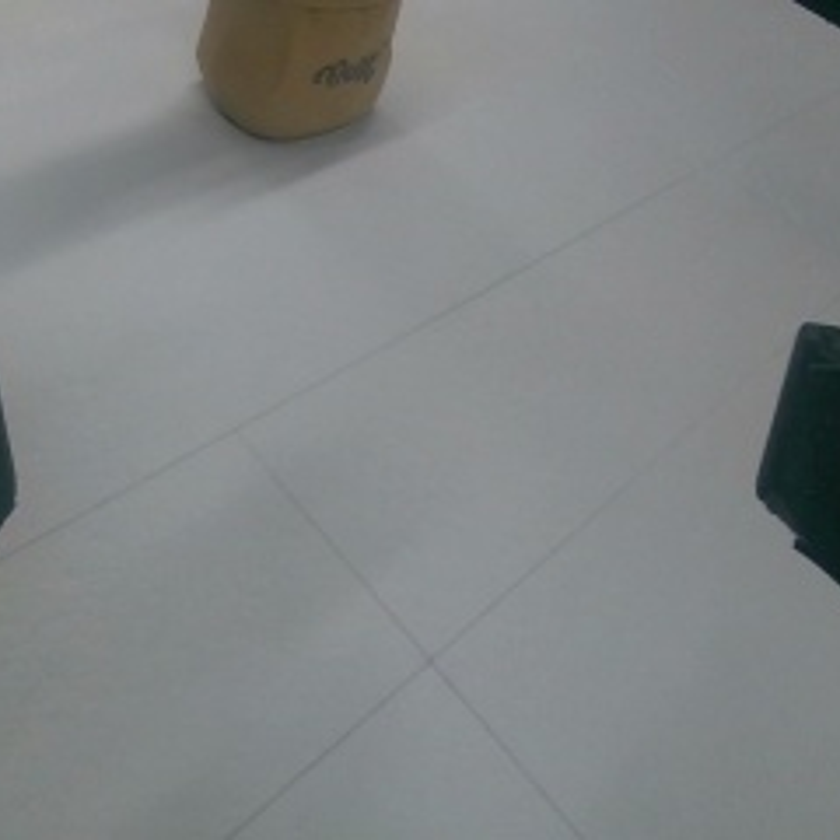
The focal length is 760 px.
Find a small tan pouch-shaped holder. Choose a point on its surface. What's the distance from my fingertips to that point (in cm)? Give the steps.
Where the fingertips would meet: pixel (369, 387), depth ≈ 10.8 cm
Small tan pouch-shaped holder: pixel (292, 54), depth ≈ 29.8 cm
Ahead = object depth - fingertip depth = 29.8 - 10.8 = 19.0 cm
Right of the fingertips ≈ -2.2 cm
Down from the fingertips ≈ -14.0 cm
Distance = √(ahead² + right² + down²) = √(19.0² + (-2.2)² + (-14.0)²) = 23.7 cm
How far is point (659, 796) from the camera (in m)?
0.204
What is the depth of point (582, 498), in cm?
25.5
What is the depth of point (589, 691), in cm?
21.7
